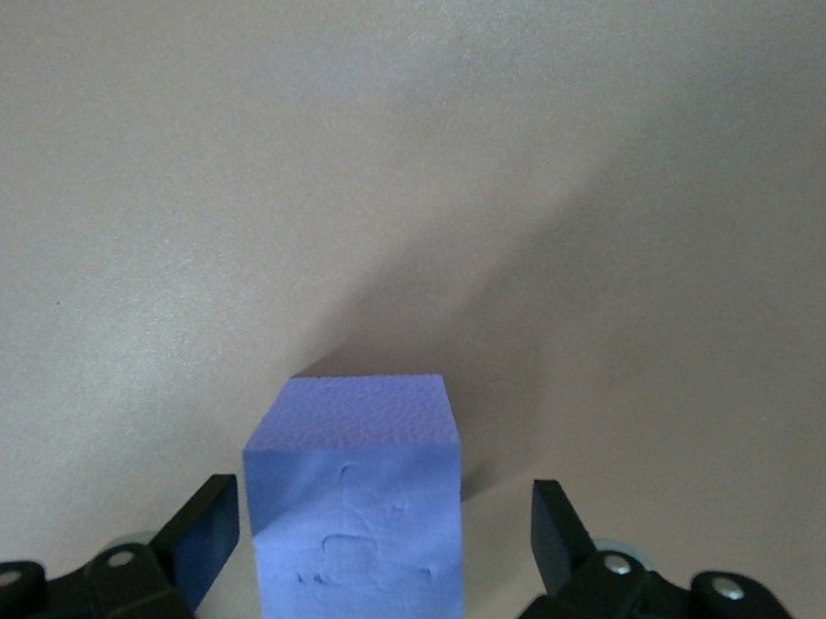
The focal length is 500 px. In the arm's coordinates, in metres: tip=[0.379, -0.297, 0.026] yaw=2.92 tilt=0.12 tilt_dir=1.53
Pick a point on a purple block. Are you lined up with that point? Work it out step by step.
Purple block: pixel (355, 510)
Where the gripper would land: (385, 504)
Error right in the picture ~ -0.007 m
Error up in the picture ~ 0.016 m
Picture right, in the arm's axes = (cos(yaw), sin(yaw)) = (cos(2.92), sin(2.92)) = (-0.976, 0.220)
Picture up, in the arm's axes = (-sin(yaw), cos(yaw)) = (-0.220, -0.976)
Move = error right * picture right + error up * picture up = -0.007 * (-0.976, 0.220) + 0.016 * (-0.220, -0.976) = (0.003, -0.017) m
New position = tip + move = (0.379, -0.297) + (0.003, -0.017) = (0.382, -0.314) m
Length of the move = sqrt(0.003**2 + (-0.017)**2) = 0.017 m
Lined up (within 0.02 m)? 0.017 < 0.02, so yes
